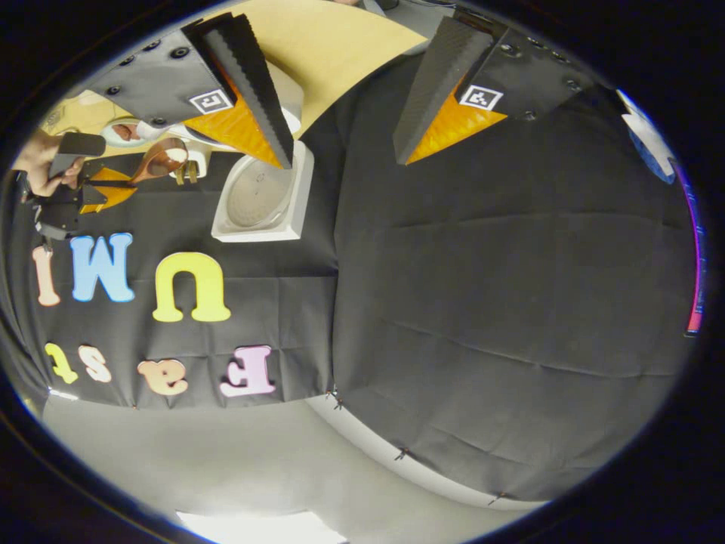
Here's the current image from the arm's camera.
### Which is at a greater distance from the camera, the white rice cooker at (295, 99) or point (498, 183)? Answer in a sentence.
Point (498, 183) lies farther out.

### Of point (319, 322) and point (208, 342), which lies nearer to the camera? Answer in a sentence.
The closer one is point (208, 342).

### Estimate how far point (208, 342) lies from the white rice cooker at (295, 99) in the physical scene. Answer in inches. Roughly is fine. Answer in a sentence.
The distance is about 43 inches.

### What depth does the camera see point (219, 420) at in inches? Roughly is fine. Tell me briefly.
Close to 81 inches.

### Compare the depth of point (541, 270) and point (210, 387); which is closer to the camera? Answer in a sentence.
Point (541, 270) is the nearer one.

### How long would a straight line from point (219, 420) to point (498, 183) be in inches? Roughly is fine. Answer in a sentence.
I get 140 inches.

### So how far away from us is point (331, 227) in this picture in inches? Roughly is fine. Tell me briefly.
44 inches or so.

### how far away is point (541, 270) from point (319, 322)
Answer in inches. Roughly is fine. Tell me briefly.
Around 40 inches, point to point.

